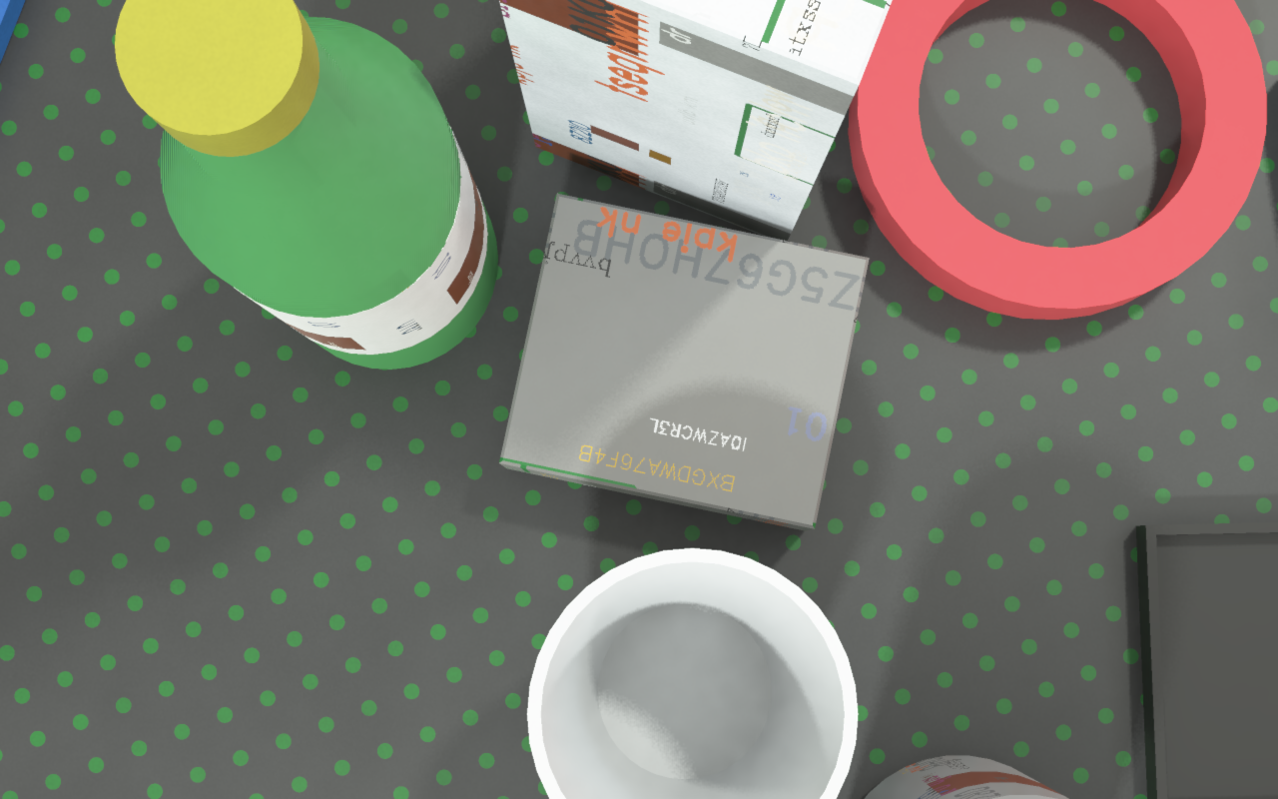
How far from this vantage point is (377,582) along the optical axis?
0.544 metres

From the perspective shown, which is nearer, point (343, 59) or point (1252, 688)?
point (343, 59)

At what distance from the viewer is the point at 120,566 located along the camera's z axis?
21.42 inches

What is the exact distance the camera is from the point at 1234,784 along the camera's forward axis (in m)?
0.536

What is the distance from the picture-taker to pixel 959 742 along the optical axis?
1.772 ft

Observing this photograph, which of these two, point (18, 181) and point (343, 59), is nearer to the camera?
point (343, 59)

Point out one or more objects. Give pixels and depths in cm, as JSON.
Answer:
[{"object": "bottle", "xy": [314, 174], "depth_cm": 36.5}, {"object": "box", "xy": [684, 363], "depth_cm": 51.8}]

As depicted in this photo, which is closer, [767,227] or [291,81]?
[291,81]

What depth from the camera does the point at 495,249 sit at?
21.37 inches

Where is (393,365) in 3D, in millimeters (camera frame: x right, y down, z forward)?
(-66, -9, 539)

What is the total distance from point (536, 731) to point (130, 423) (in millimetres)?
163

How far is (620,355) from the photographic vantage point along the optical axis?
0.518 meters

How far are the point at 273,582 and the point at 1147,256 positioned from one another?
24.9 cm

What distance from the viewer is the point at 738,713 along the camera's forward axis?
0.537m

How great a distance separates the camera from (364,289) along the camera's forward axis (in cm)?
41.1

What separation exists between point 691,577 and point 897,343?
104 millimetres

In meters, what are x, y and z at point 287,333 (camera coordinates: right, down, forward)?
(-0.096, -0.018, 0.549)

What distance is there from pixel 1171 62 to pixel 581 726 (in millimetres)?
241
